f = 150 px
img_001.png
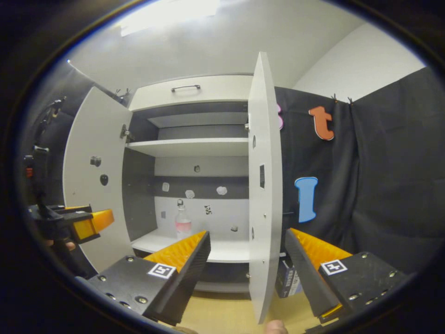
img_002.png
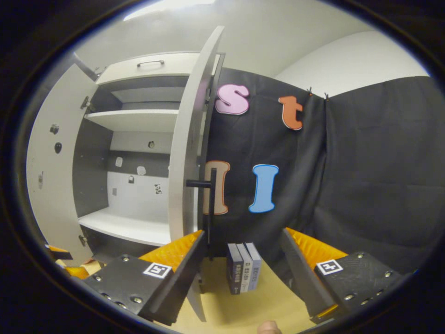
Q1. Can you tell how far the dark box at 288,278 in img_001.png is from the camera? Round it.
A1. roughly 42 cm

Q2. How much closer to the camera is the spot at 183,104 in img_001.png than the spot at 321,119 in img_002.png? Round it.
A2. 30 cm

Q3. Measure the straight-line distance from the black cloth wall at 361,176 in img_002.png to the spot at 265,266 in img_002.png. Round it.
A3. roughly 81 cm

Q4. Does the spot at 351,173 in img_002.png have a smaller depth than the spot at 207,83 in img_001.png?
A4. no

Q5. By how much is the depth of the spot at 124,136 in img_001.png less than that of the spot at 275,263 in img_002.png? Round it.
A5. 35 cm

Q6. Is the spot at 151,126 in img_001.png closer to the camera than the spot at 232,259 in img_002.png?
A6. no

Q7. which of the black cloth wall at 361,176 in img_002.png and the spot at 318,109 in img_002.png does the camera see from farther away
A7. the spot at 318,109 in img_002.png

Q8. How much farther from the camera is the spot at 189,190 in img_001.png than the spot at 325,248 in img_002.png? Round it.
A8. 64 cm

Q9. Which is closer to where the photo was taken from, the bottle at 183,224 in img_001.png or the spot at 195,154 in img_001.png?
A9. the bottle at 183,224 in img_001.png

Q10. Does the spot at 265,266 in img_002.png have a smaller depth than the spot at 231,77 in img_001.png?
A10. no

